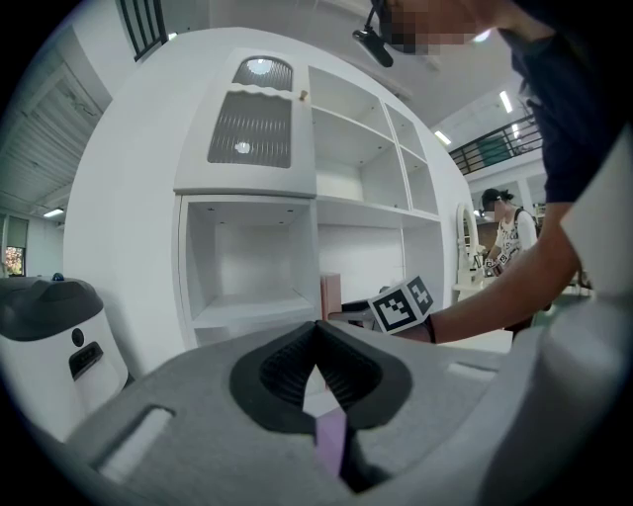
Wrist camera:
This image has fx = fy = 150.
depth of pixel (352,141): 20.3 inches
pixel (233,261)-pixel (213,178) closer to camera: Pixel (213,178)
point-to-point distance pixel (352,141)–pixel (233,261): 25.3 inches
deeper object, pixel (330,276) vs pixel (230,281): Pixel (230,281)
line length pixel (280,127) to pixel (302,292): 17.0 inches
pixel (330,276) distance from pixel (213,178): 12.6 inches
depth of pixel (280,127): 11.7 inches
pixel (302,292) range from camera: 16.1 inches
